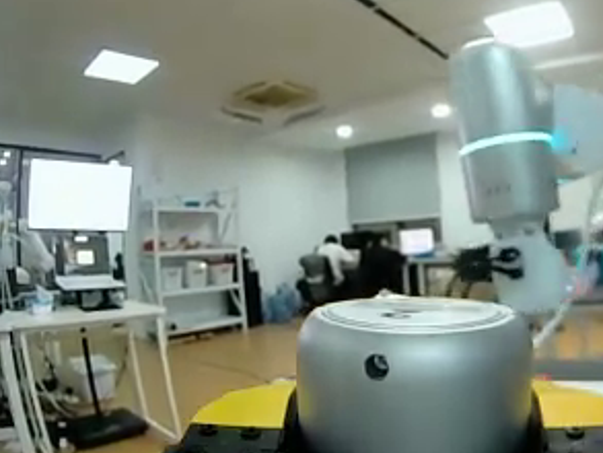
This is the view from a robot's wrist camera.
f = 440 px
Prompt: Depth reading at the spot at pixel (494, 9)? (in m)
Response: 2.64 m

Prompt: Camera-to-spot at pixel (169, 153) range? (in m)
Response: 5.10 m

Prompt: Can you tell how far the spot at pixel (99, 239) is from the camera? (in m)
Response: 2.28 m

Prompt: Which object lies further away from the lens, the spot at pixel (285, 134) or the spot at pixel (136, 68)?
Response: The spot at pixel (285, 134)

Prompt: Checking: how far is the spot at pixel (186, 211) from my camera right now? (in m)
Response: 4.90 m

